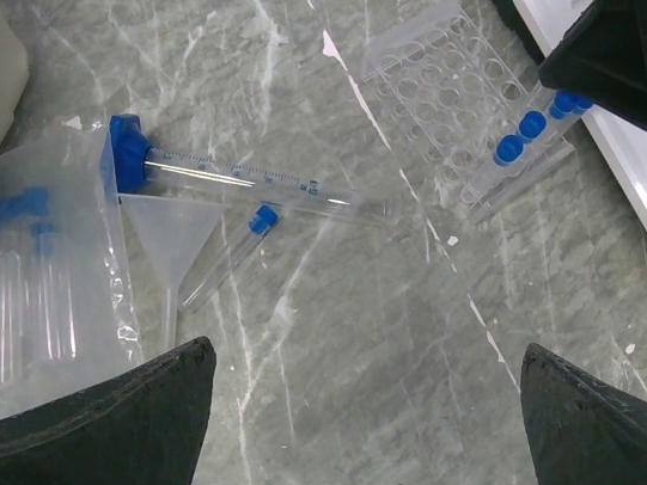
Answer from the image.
### A graduated filter darkens the photo progressively toward its top edge. Which of the blue cap at pixel (130,146) or the test tube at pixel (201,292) gets darkened more?
the blue cap

### Suppose the planner mirrors the frame horizontally. Which side, left or right, holds the test tube?
right

### When handing tools across in bottom-to-top image order, which of the test tube or the blue cap at pixel (130,146) passes over first?
the test tube

